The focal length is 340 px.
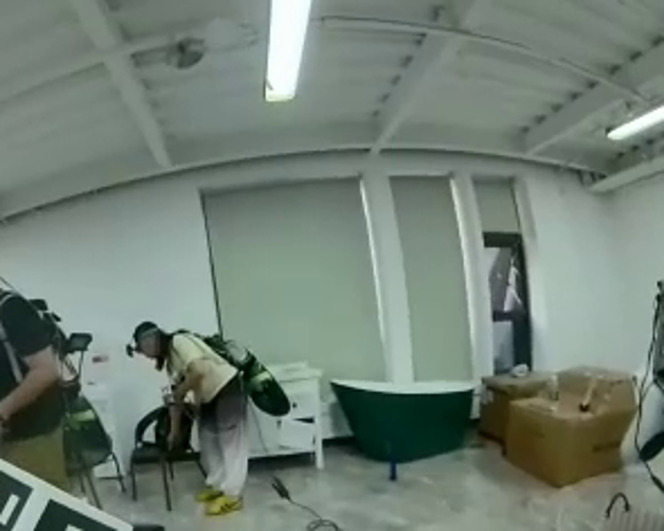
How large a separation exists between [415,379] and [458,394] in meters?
0.69

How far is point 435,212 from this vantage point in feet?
12.22

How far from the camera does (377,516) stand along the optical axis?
1.66 m

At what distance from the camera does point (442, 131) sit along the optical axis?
3532 mm

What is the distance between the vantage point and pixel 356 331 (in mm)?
3289

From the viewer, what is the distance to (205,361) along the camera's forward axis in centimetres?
178.4

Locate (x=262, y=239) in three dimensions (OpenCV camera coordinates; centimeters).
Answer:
(-62.5, -25.3, 323.0)

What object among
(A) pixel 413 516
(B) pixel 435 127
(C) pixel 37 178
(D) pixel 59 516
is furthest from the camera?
(B) pixel 435 127

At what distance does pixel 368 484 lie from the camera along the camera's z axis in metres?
2.06

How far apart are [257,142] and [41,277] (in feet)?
7.66

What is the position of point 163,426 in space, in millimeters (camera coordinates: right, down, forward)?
(-1165, 1109, 2015)

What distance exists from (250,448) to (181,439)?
590 millimetres

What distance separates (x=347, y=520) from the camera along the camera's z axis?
5.267ft

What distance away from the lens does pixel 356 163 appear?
139.89 inches

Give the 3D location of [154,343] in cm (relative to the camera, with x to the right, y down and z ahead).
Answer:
(-105.5, 42.6, 183.4)

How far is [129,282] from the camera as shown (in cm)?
272.1

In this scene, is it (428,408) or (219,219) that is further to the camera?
(219,219)

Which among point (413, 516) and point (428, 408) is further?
point (428, 408)

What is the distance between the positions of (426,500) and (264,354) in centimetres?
181.4

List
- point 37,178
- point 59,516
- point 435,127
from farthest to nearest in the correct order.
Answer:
1. point 435,127
2. point 37,178
3. point 59,516

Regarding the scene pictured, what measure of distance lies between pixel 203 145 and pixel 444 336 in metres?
2.83

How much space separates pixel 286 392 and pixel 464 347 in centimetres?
202.6

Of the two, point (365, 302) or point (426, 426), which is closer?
point (426, 426)
